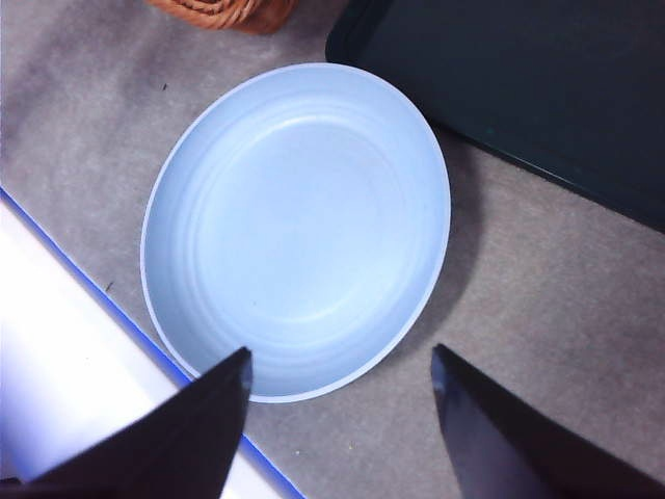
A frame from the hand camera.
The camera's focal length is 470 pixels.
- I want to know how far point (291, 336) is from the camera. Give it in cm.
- About 27.4 cm from the camera.
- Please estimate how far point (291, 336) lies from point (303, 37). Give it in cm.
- Best guess: 20.6 cm.
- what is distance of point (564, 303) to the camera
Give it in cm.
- It's 22.5 cm away.
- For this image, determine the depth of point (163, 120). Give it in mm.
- Looks like 363 mm.
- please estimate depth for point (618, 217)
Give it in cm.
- Somewhere near 22.4 cm.
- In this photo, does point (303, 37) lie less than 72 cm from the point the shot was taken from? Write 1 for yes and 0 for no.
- 1
